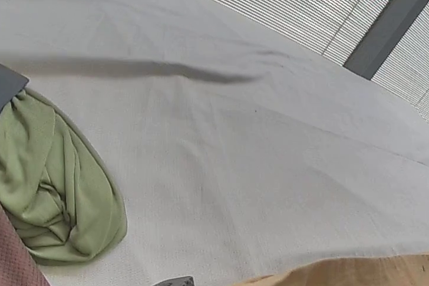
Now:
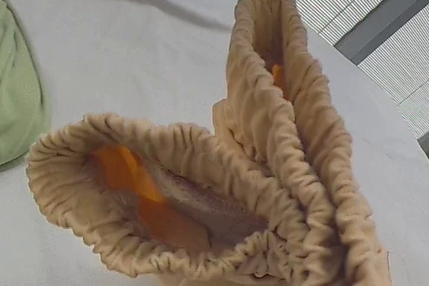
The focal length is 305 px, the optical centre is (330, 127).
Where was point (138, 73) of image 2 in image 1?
[185, 143]
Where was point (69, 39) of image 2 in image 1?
[115, 127]
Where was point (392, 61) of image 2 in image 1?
[402, 66]
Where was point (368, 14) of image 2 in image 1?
[370, 27]
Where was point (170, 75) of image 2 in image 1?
[211, 138]
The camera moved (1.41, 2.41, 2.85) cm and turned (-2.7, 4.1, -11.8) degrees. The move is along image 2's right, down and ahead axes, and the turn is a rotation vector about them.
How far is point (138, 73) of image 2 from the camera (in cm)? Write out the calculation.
Match in image 1: (185, 143)
Lens distortion: too large to triangulate
Estimated depth ≈ 28.8 cm
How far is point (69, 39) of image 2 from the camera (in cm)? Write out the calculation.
Match in image 1: (115, 127)
Lens distortion: too large to triangulate
Estimated depth ≈ 23.2 cm
